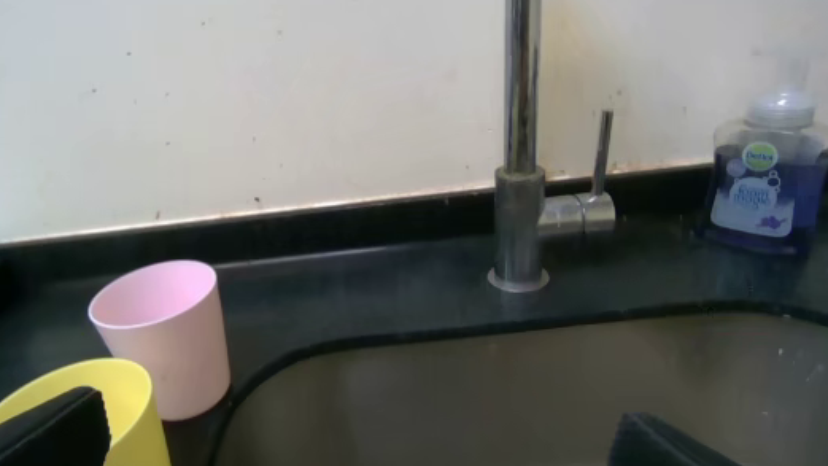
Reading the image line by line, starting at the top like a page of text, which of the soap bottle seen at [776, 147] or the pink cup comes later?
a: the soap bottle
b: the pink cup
b: the pink cup
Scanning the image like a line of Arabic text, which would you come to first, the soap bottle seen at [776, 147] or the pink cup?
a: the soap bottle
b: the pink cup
a: the soap bottle
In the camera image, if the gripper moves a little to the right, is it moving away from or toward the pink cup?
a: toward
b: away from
b: away from
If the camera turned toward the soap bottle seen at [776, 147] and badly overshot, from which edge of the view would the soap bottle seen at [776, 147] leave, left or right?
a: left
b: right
a: left
